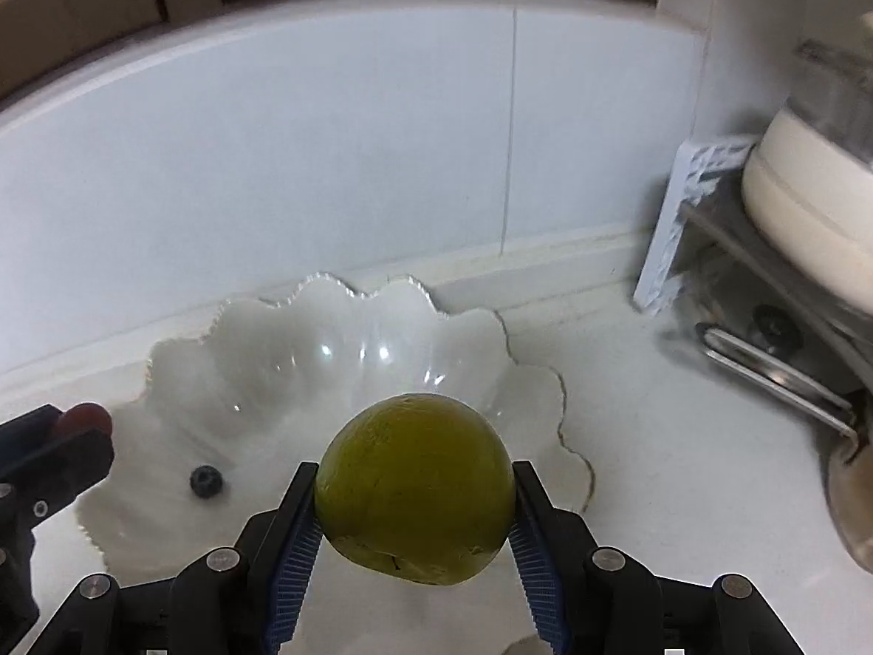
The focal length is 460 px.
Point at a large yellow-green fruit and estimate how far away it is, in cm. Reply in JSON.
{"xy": [413, 493], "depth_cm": 8.9}
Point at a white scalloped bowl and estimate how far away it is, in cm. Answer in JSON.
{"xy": [253, 400], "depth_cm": 30.8}
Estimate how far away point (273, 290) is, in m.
0.325
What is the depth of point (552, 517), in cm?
8.9
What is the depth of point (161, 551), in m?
0.223
